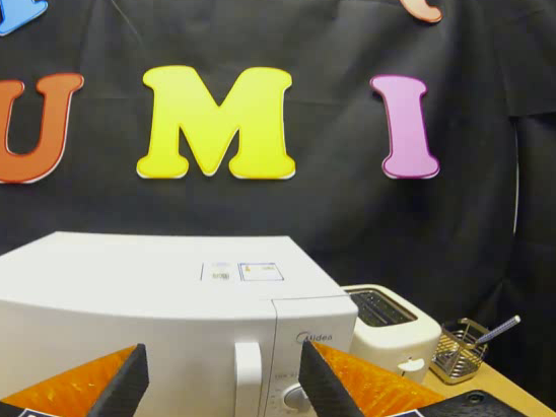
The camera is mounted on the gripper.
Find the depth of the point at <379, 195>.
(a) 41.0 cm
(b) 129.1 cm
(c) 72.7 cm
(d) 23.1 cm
(c) 72.7 cm
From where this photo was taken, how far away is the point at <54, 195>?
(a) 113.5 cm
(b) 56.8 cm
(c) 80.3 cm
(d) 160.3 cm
(b) 56.8 cm
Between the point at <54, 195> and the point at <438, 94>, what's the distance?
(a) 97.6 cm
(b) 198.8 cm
(a) 97.6 cm
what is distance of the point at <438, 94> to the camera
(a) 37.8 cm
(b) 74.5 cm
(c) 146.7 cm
(b) 74.5 cm
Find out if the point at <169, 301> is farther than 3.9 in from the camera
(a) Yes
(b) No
(a) Yes
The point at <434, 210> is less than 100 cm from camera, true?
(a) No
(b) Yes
(b) Yes
